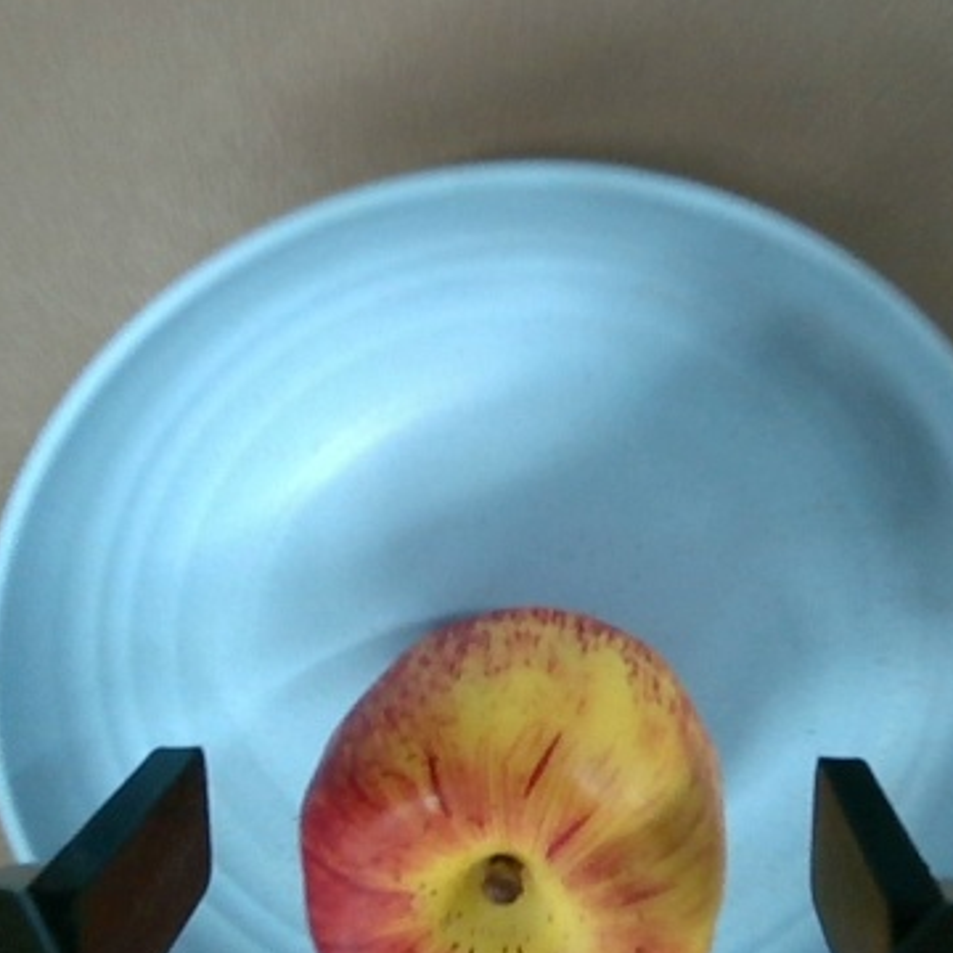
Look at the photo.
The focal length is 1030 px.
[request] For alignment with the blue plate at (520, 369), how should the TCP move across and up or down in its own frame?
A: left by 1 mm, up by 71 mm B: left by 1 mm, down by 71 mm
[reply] A
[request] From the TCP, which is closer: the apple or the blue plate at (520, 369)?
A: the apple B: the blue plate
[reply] A
